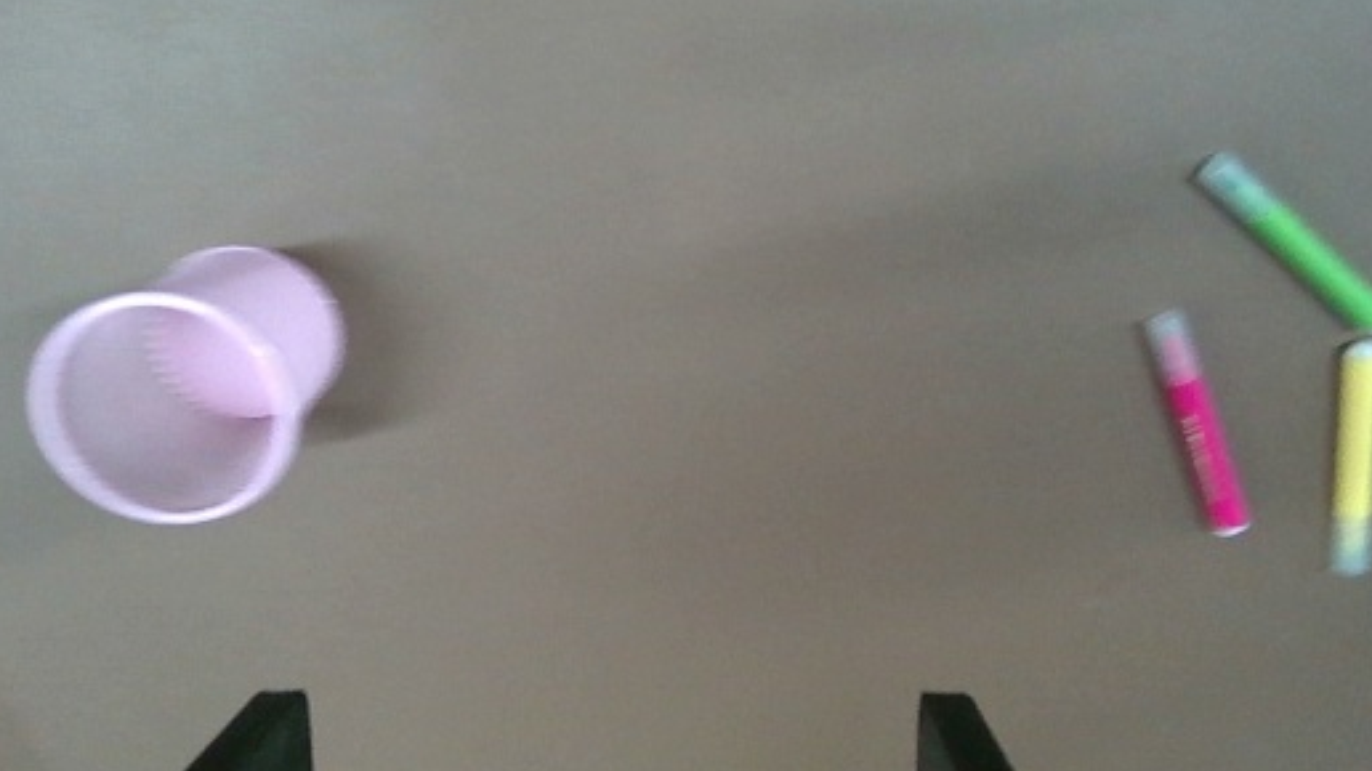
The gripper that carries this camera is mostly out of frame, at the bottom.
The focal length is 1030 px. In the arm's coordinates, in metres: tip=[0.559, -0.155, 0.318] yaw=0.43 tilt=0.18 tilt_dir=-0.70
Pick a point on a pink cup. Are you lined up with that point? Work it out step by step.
Pink cup: at (195, 384)
Spot straight below the gripper: (602, 326)
Gap right in the picture ≈ -0.180 m
Gap up in the picture ≈ -0.014 m
Picture right, in the arm's axes = (cos(yaw), sin(yaw)) = (cos(0.43), sin(0.43)) = (0.909, 0.417)
Picture up, in the arm's axes = (-sin(yaw), cos(yaw)) = (-0.417, 0.909)
Move = gap right · picture right + gap up · picture up = -0.180 · (0.909, 0.417) + (-0.014) · (-0.417, 0.909) = (-0.158, -0.088) m
New position = tip + move = (0.559, -0.155) + (-0.158, -0.088) = (0.401, -0.243) m
Distance to move = √((-0.158)² + (-0.088)²) = 0.181 m
Lined up (within 0.02 m)? 0.181 ≥ 0.02, so no
